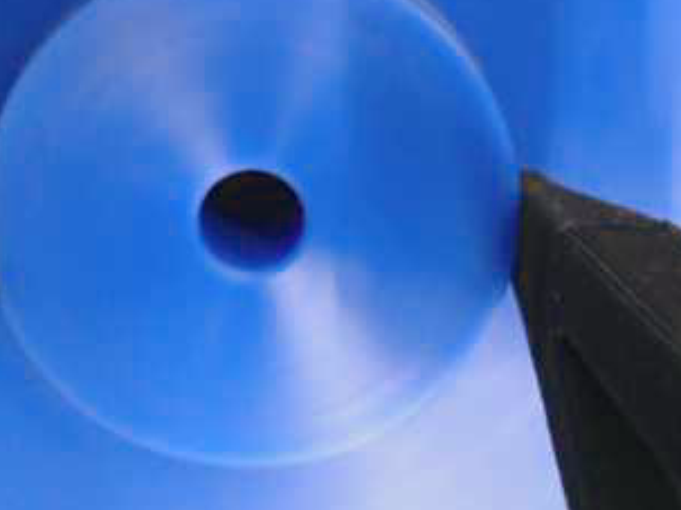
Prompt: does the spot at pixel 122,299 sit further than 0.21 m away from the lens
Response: No

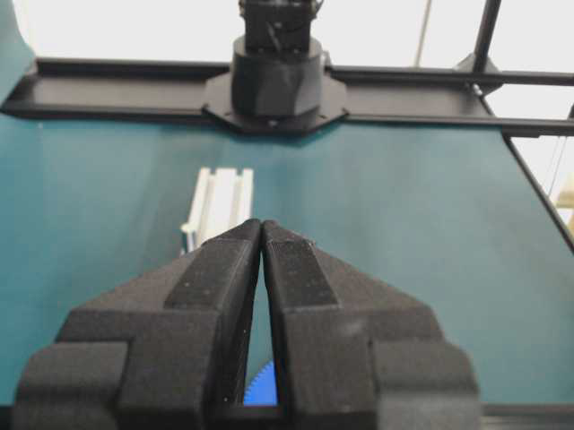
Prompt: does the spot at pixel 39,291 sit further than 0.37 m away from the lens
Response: Yes

